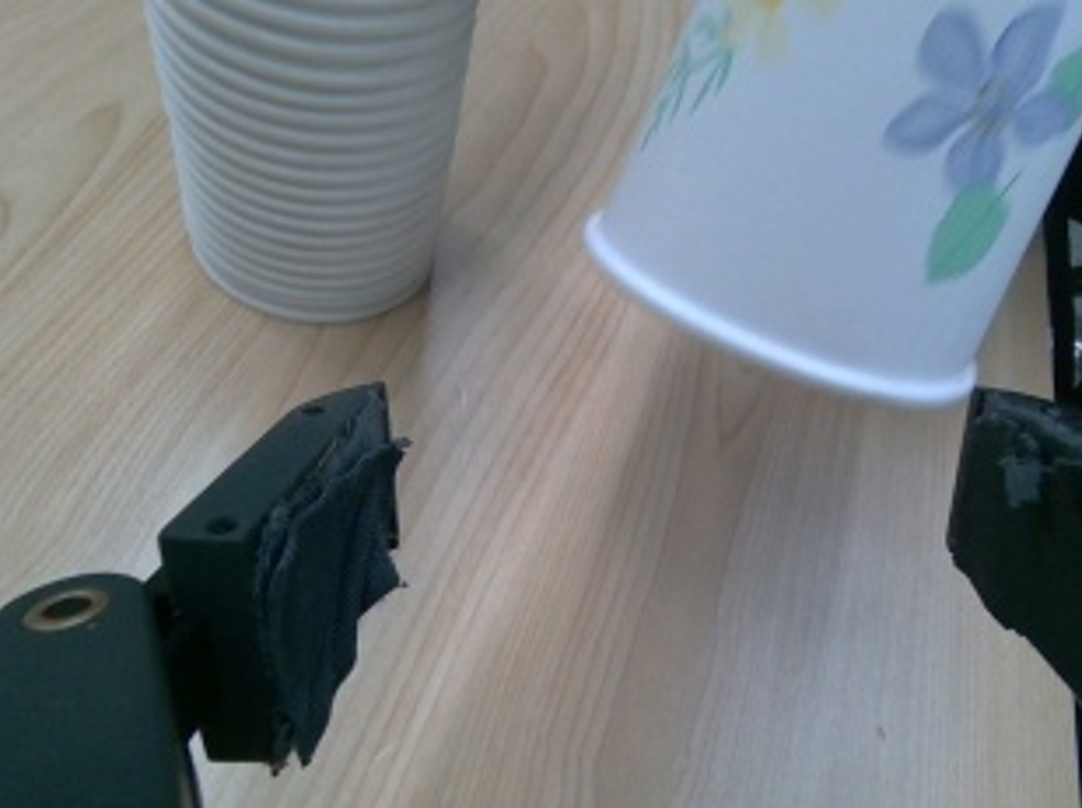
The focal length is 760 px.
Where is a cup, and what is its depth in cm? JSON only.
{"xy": [817, 218], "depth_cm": 10.5}
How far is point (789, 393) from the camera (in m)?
0.260
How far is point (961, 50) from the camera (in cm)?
9.5
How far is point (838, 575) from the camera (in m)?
0.226
